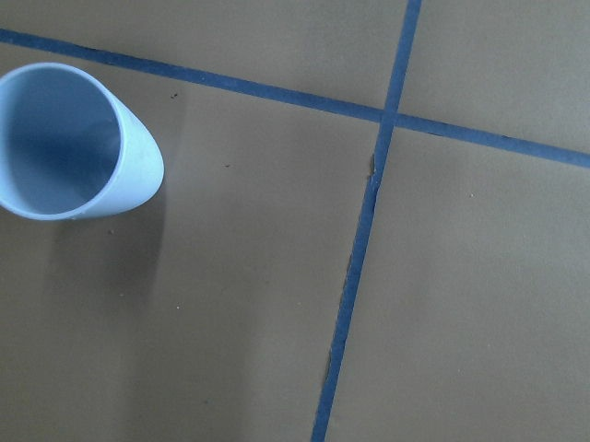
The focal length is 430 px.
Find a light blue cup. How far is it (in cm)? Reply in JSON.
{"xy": [69, 142], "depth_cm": 28.5}
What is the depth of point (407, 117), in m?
0.32
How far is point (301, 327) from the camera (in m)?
0.32
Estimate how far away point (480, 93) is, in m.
0.32
